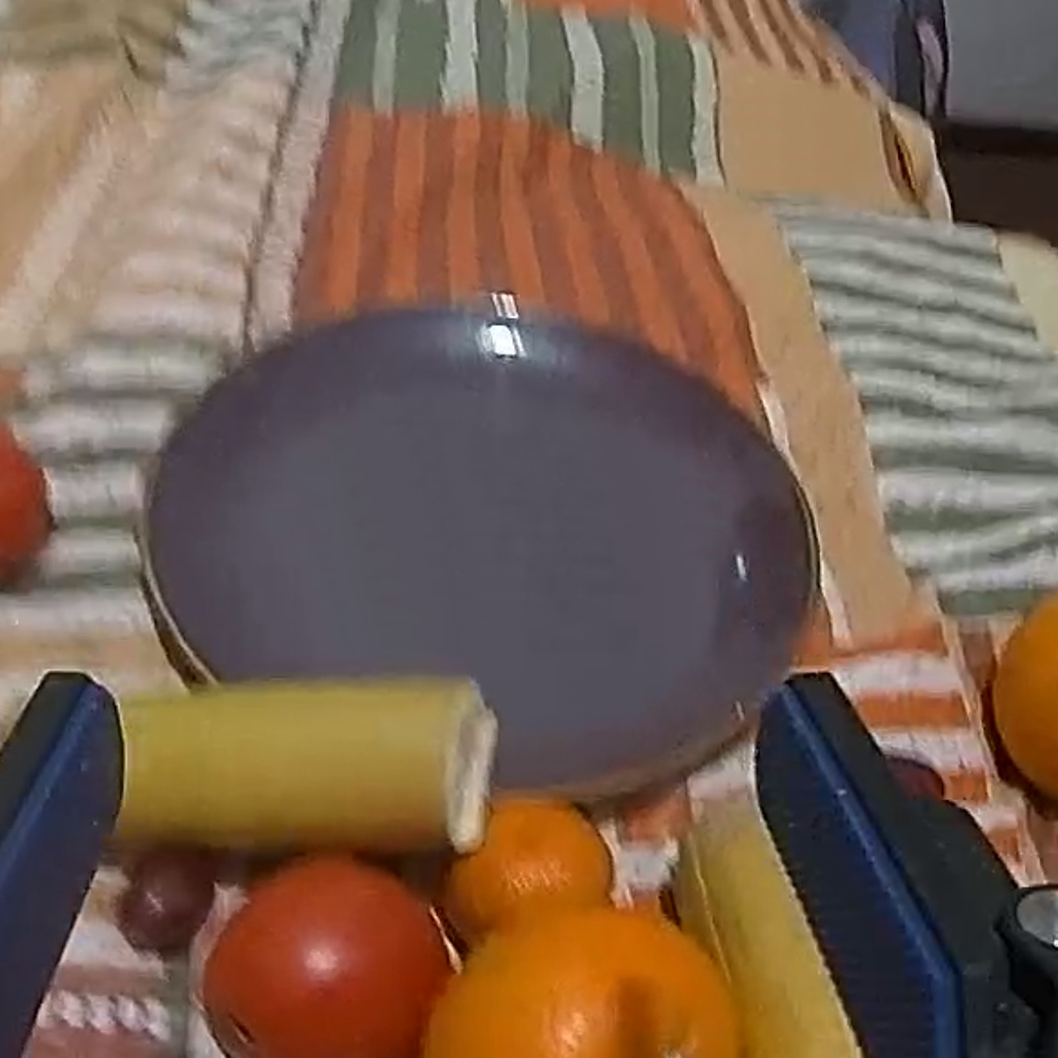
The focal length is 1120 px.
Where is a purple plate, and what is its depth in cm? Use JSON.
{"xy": [506, 497], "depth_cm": 33.9}
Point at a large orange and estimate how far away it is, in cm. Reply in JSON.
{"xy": [586, 1046], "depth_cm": 16.3}
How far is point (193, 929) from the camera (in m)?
0.22
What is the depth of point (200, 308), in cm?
37.8
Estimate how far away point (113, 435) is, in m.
0.34
